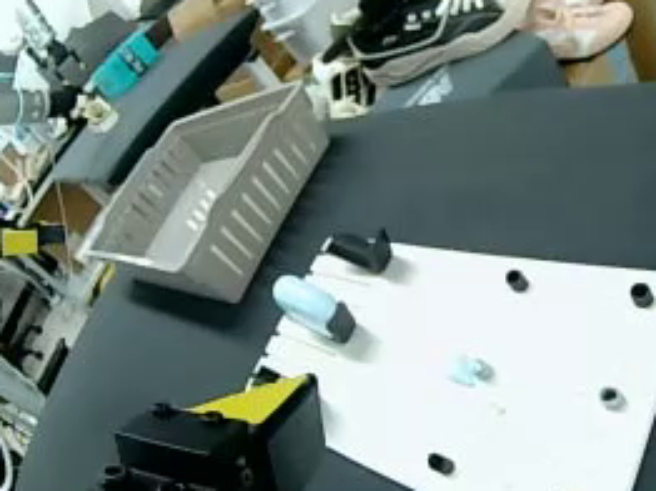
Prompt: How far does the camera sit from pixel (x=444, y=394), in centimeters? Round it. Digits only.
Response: 30

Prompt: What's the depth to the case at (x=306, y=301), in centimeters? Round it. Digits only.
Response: 36

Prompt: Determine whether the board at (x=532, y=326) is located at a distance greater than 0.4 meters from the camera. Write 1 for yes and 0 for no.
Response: 0

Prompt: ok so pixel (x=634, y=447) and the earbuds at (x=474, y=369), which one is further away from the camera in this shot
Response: earbuds at (x=474, y=369)

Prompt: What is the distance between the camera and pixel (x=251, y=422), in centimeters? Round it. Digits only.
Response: 9

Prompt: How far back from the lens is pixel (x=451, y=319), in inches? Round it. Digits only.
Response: 13

